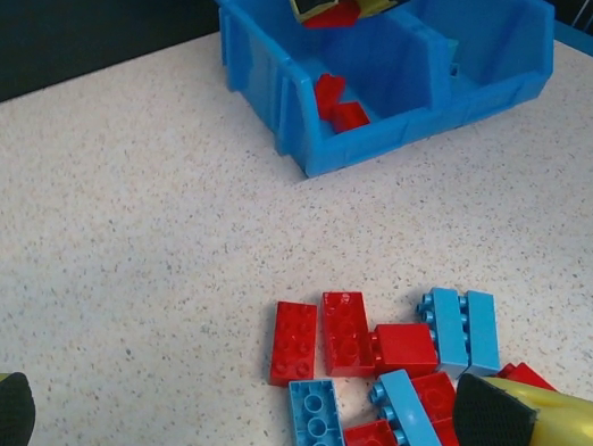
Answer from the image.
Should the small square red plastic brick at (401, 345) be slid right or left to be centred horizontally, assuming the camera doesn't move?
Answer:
left
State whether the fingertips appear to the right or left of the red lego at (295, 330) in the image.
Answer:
left
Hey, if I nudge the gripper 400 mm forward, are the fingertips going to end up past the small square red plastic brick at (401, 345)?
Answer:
yes
